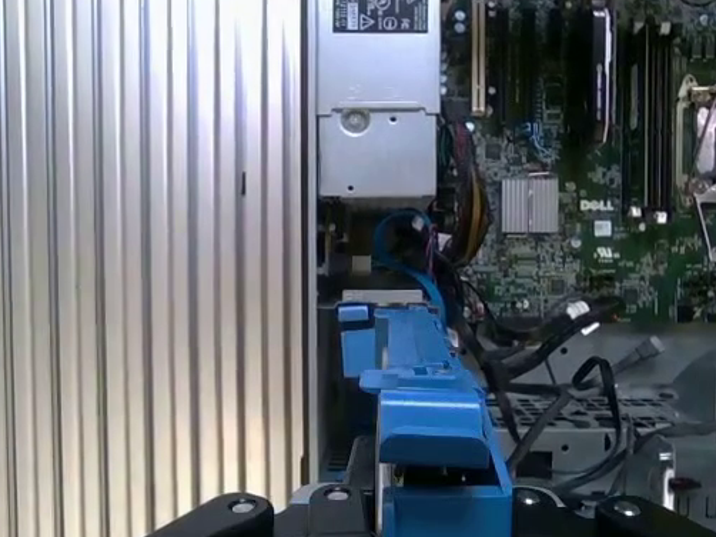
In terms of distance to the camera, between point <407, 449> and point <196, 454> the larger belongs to point <196, 454>.
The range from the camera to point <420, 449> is 11.1 cm.
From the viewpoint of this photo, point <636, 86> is 41.4 cm away.
